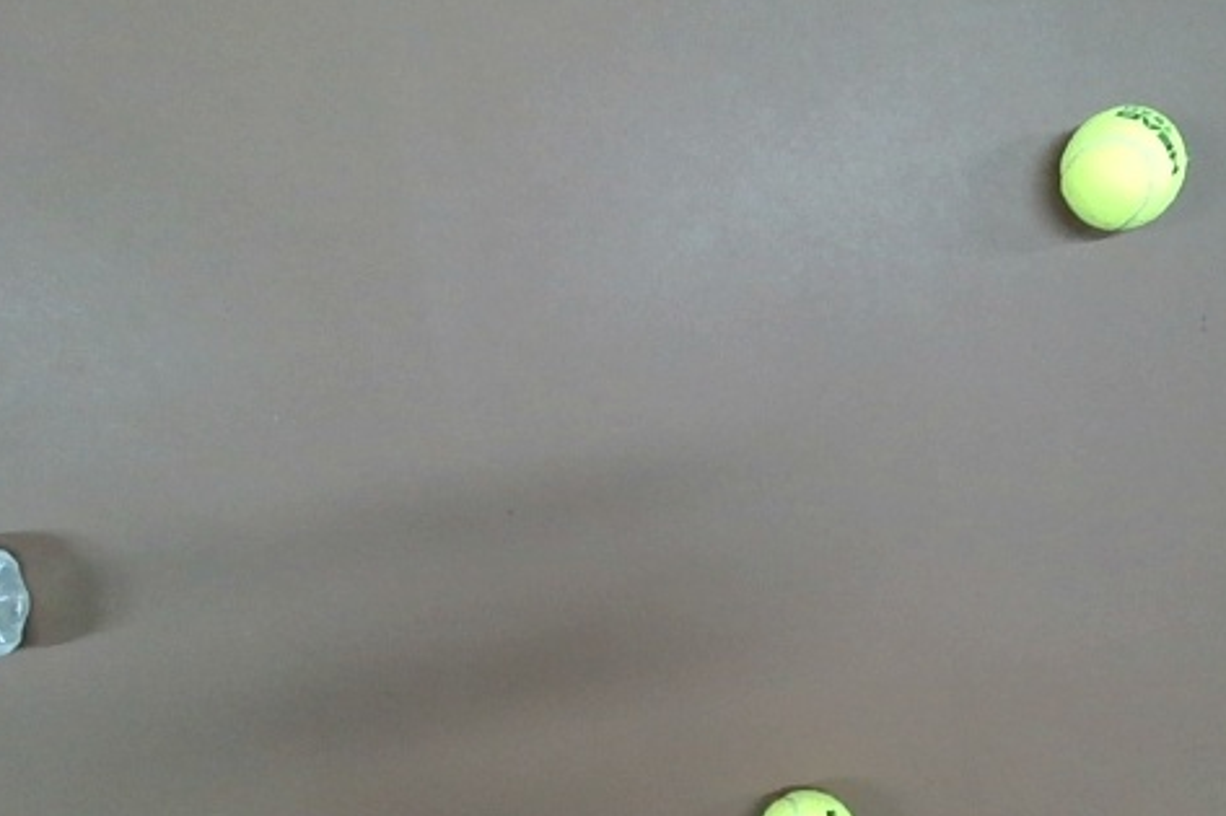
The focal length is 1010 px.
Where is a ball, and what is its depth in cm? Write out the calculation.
Location: (1128, 154)
Endpoints: (1061, 168), (1185, 168)
Apparent size = 1185 - 1061 = 124 px
Real size: about 6.7 cm
Distance from the camera = focal length * real size / apparent size = 1010 * 6.7 / 124 = 54.6 cm
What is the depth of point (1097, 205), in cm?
56.8
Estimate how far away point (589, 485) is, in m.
0.63
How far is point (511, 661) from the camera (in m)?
0.66
